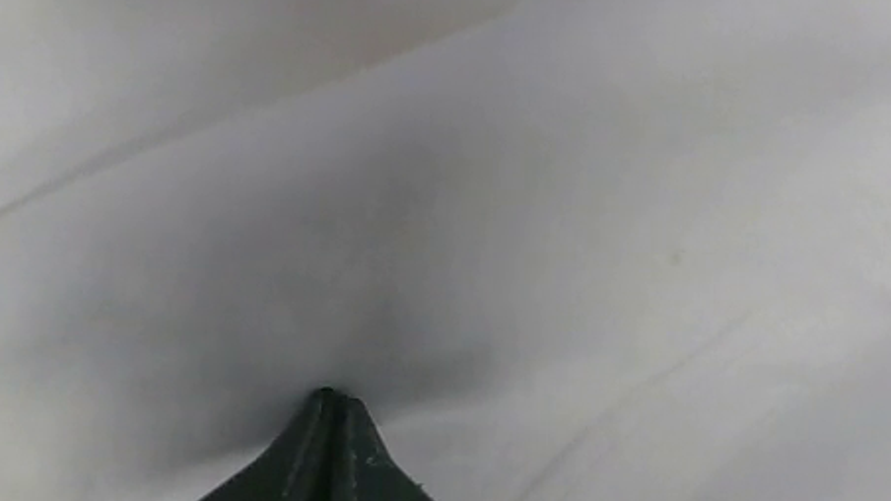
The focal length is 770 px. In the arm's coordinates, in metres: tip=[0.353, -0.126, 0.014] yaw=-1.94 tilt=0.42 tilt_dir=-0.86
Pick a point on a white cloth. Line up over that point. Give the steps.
White cloth: at (578, 152)
Spot straight below the gripper: (325, 384)
Gap right in the image ≈ 0.049 m
Gap up in the image ≈ 0.046 m
Image right, in the arm's axes = (cos(yaw), sin(yaw)) = (cos(-1.94), sin(-1.94)) = (-0.361, -0.933)
Image up, in the arm's axes = (-sin(yaw), cos(yaw)) = (0.933, -0.361)
Move = gap right × image right + gap up × image up = 0.049 × (-0.361, -0.933) + 0.046 × (0.933, -0.361) = (0.025, -0.062) m
Target = tip + move = (0.353, -0.126) + (0.025, -0.062) = (0.378, -0.188) m
Distance to move = √(0.025² + (-0.062)²) = 0.067 m
Lined up before the move (within 0.02 m)? 0.067 ≥ 0.02, so no
